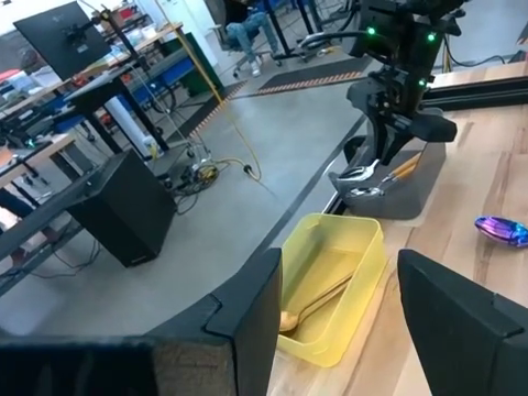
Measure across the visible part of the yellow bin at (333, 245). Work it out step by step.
Actual size ≈ 19.4 cm
Edge pixels: (327, 367), (336, 216)
Apparent size = √((336 - 327)² + (367 - 216)²) = 151 px
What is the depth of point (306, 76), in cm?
389.3
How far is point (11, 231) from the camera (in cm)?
213.8
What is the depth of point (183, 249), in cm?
229.2
